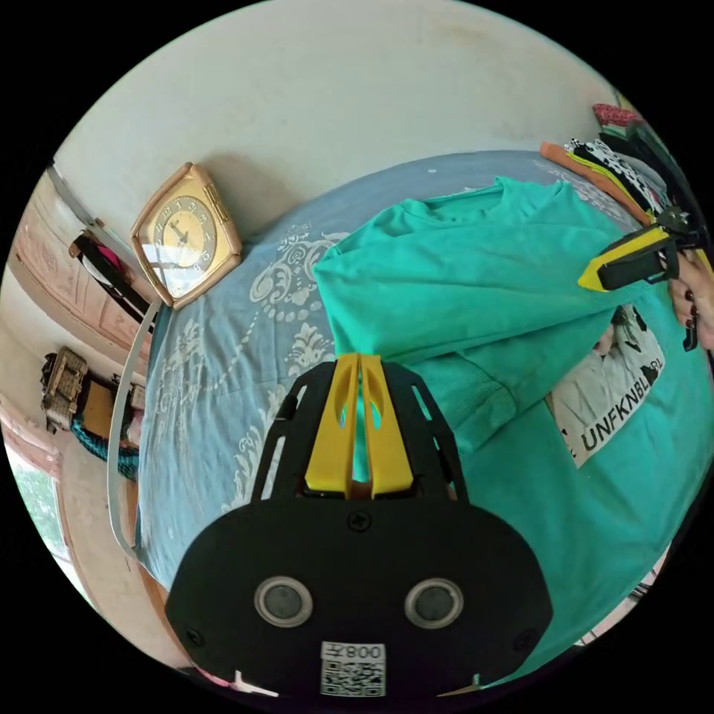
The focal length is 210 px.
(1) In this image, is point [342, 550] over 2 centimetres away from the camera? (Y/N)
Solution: Y
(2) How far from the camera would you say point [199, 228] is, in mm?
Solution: 514 millimetres
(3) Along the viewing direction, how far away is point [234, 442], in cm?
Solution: 29.4 centimetres
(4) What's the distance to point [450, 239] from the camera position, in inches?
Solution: 12.1 inches
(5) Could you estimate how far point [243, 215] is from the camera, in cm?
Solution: 61.5 centimetres
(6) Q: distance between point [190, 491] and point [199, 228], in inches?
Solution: 30.2 inches
